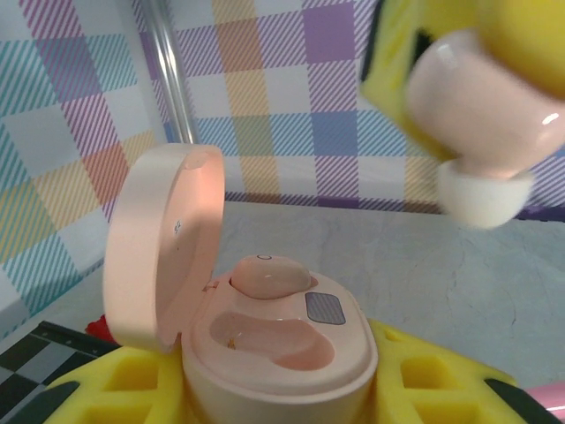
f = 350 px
The pink charging case at pixel (282,352) lies at roughly 6.4 cm from the camera.
Point (460,267) lies at roughly 45.8 cm from the camera.
Point (405,148) lies at roughly 63.6 cm from the camera.
Point (437,270) lies at roughly 45.8 cm from the camera.
Point (64,269) lies at roughly 54.7 cm from the camera.
